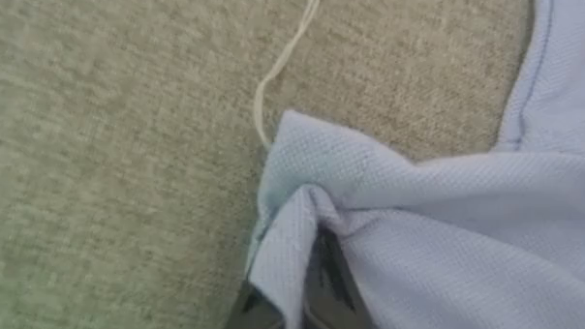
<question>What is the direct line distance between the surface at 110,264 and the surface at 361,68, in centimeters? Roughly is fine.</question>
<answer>6</answer>
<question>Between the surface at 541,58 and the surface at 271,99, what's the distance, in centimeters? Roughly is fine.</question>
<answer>7</answer>
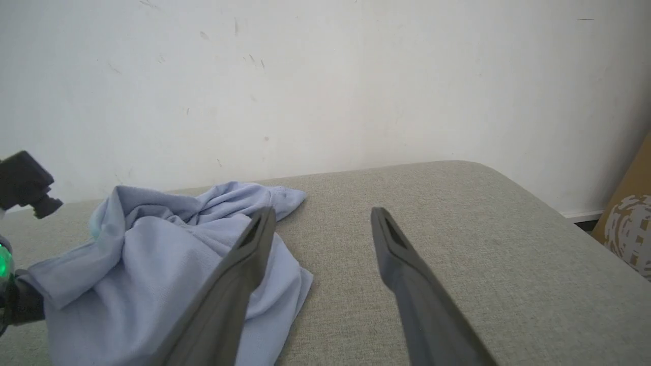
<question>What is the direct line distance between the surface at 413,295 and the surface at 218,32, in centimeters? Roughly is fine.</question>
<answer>54</answer>
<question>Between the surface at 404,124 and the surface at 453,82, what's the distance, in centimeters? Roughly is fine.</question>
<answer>13</answer>
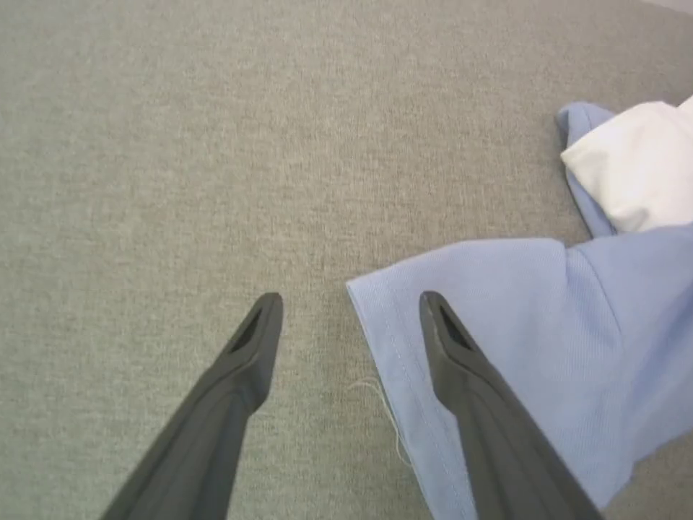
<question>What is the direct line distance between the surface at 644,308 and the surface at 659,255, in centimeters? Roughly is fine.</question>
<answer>3</answer>
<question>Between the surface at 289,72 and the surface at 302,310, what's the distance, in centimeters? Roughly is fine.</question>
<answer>15</answer>
